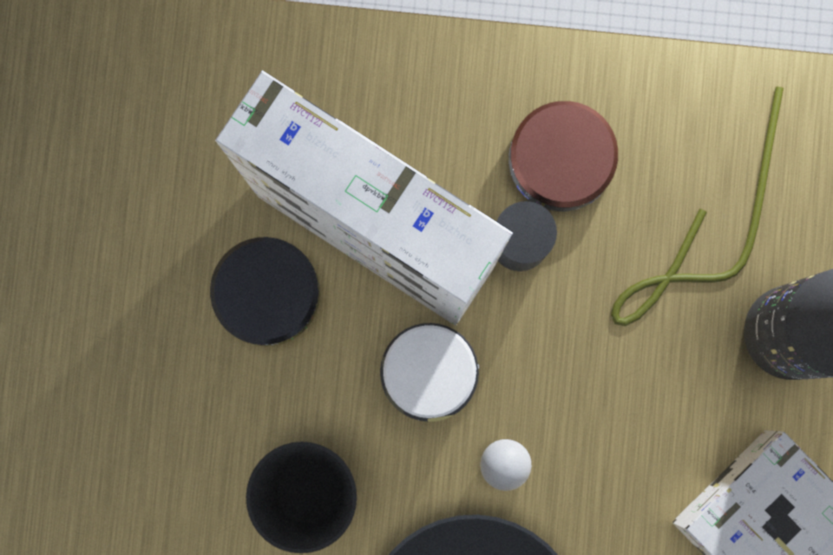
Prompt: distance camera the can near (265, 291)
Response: approx. 126 centimetres

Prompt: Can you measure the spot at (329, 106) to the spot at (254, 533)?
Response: approx. 35 centimetres

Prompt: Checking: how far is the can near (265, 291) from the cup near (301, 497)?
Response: approx. 17 centimetres

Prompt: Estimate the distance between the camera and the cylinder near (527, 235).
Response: approx. 123 centimetres

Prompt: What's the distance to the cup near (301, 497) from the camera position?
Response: approx. 128 centimetres

